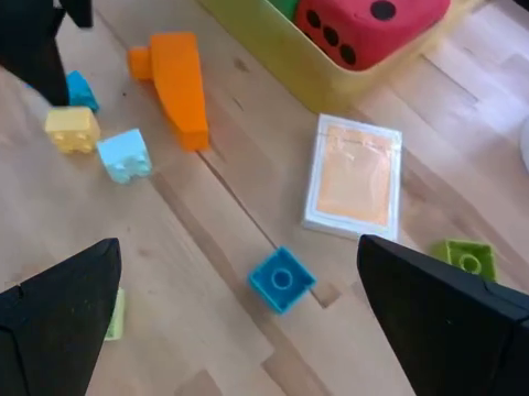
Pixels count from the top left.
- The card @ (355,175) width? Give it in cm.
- Best guess: 6.7 centimeters.
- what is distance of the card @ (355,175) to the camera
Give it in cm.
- I'd estimate 26.3 centimeters.
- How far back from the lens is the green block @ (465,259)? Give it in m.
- Depth: 0.241 meters.
